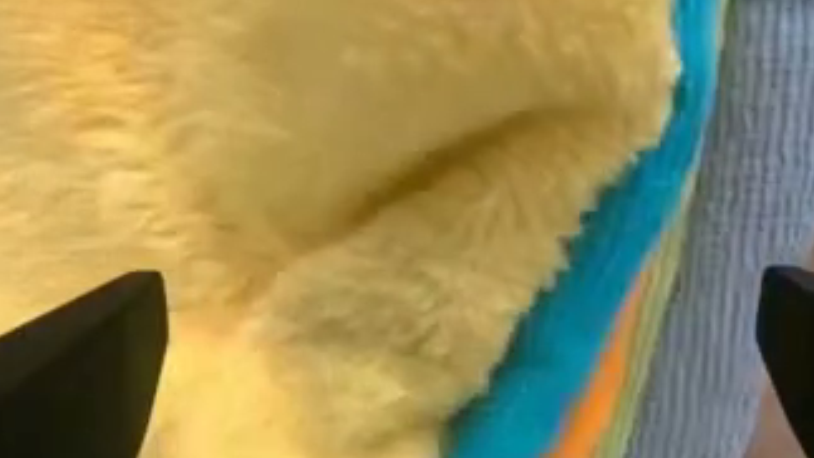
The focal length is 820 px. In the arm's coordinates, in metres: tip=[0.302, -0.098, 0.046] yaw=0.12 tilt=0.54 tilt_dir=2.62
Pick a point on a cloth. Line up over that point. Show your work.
Cloth: pixel (510, 424)
Spot straight below the gripper: (525, 272)
Offset right in the picture ≈ -0.004 m
Offset up in the picture ≈ -0.028 m
Picture right, in the arm's axes = (cos(yaw), sin(yaw)) = (cos(0.12), sin(0.12)) = (0.993, 0.120)
Picture up, in the arm's axes = (-sin(yaw), cos(yaw)) = (-0.120, 0.993)
Move = offset right × picture right + offset up × picture up = -0.004 × (0.993, 0.120) + (-0.028) × (-0.120, 0.993) = (-0.001, -0.028) m
Goal = tip + move = (0.302, -0.098) + (-0.001, -0.028) = (0.301, -0.126) m
Length of the move = √((-0.001)² + (-0.028)²) = 0.028 m
Lined up before moving (within 0.02 m)? 0.028 ≥ 0.02, so no
